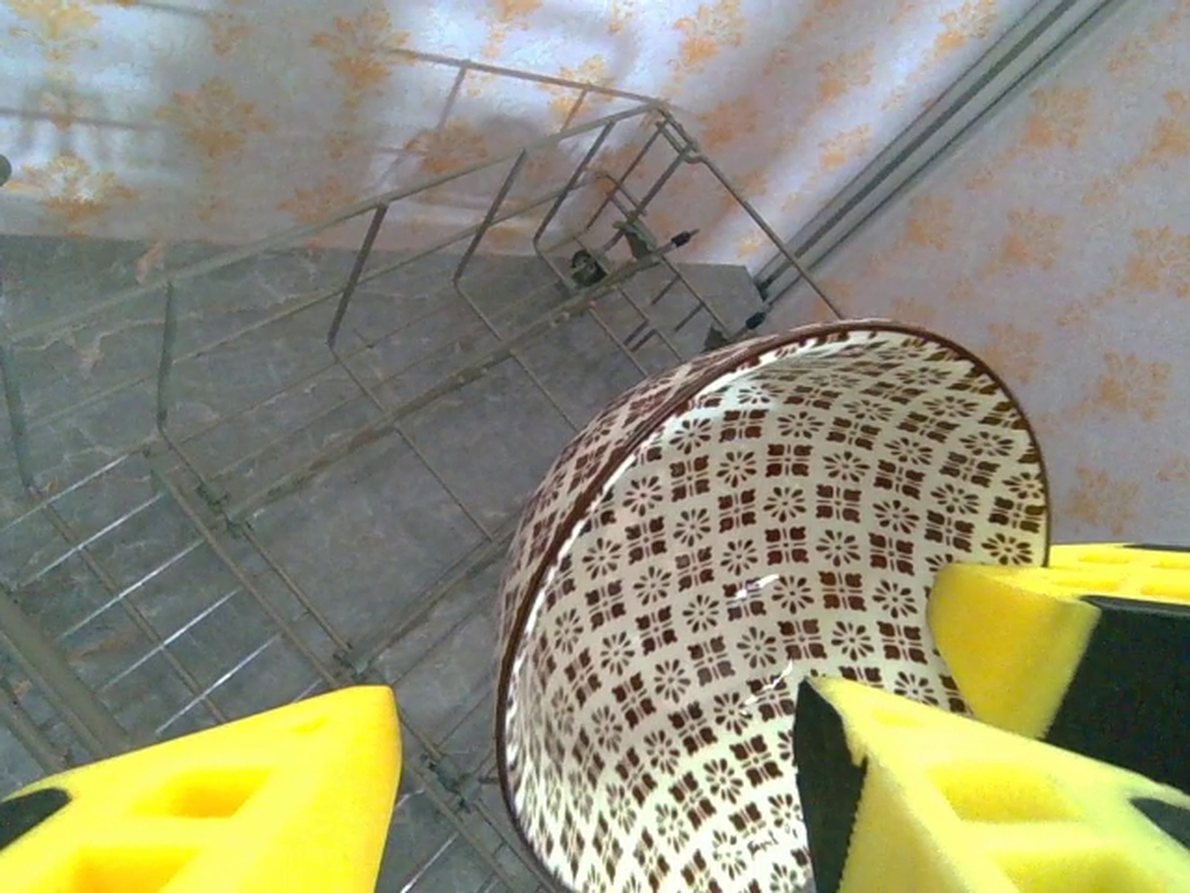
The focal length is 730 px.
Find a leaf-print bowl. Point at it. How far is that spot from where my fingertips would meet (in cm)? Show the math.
Where the fingertips would meet: pixel (595, 719), depth ≈ 9.4 cm
Leaf-print bowl: pixel (740, 534), depth ≈ 17.5 cm
Forward = object depth - fingertip depth = 17.5 - 9.4 = 8.1 cm
Right of the fingertips ≈ 3.6 cm
Down from the fingertips ≈ -1.4 cm
Distance = √(forward² + right² + down²) = √(8.1² + 3.6² + (-1.4)²) = 9.0 cm
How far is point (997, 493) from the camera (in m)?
0.145
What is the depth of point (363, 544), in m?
0.442
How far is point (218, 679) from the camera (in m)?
0.372
